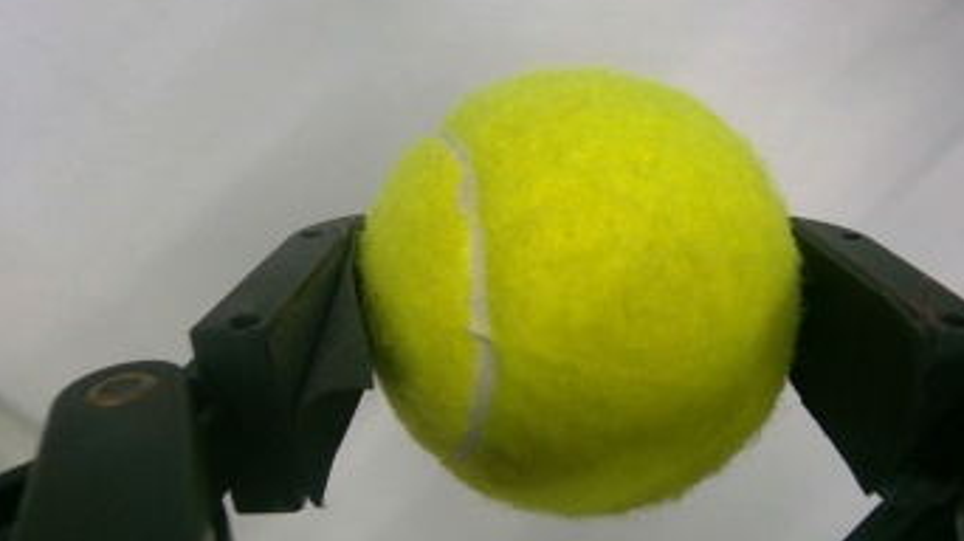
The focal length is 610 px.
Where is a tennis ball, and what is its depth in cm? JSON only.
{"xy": [582, 260], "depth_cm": 7.7}
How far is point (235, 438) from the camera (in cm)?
7.6
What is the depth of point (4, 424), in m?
0.184
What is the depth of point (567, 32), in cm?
19.0
